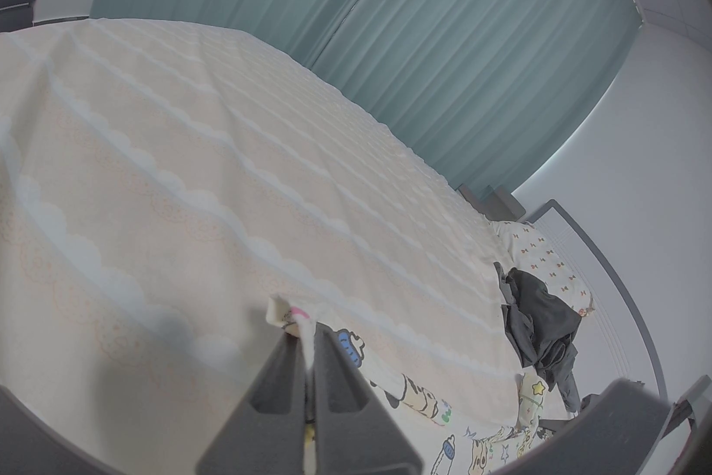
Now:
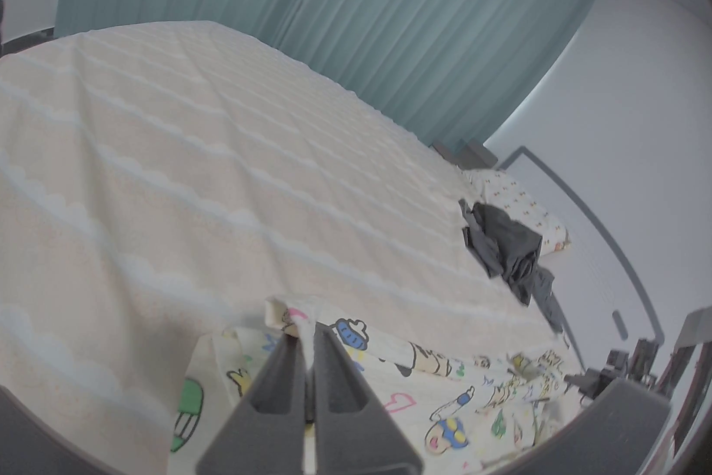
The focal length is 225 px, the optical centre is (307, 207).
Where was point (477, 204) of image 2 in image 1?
[514, 271]
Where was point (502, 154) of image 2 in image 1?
[530, 206]
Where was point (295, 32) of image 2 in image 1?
[330, 55]
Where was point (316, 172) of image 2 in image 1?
[347, 241]
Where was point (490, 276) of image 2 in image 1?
[523, 362]
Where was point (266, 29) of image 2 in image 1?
[300, 48]
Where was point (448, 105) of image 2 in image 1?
[480, 149]
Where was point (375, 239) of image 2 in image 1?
[417, 351]
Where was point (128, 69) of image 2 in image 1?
[119, 65]
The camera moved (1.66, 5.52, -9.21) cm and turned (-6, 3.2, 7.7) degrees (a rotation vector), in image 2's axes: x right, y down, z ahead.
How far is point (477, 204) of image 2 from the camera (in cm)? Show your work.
Match in image 1: (514, 271)
Lens distortion: too large to triangulate
Depth by eye ≈ 59.3 cm
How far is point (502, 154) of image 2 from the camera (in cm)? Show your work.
Match in image 1: (530, 206)
Lens distortion: too large to triangulate
Depth by eye ≈ 134.0 cm
